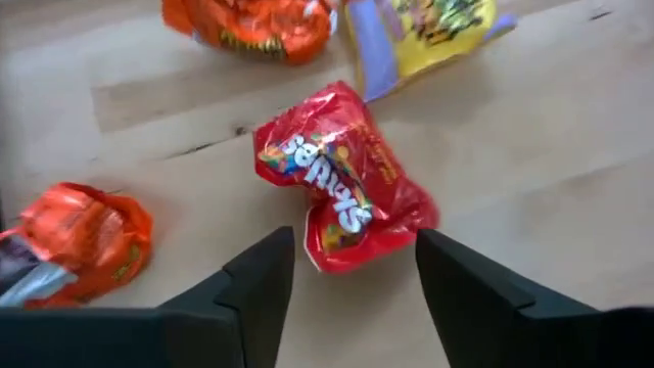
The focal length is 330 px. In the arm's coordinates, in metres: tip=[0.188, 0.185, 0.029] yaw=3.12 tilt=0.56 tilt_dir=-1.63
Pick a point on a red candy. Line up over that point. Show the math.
Red candy: at (323, 151)
Going straight down, the gripper lands at: (353, 246)
Error right in the image ≈ -0.012 m
Error up in the image ≈ 0.038 m
Image right, in the arm's axes = (cos(yaw), sin(yaw)) = (cos(3.12), sin(3.12)) = (-1.000, 0.022)
Image up, in the arm's axes = (-sin(yaw), cos(yaw)) = (-0.022, -1.000)
Move = error right × image right + error up × image up = -0.012 × (-1.000, 0.022) + 0.038 × (-0.022, -1.000) = (0.011, -0.038) m
Goal = tip + move = (0.188, 0.185) + (0.011, -0.038) = (0.199, 0.147) m
Length of the move = √(0.011² + (-0.038)²) = 0.040 m
Lined up to begin with (within 0.02 m)? 0.040 ≥ 0.02, so no
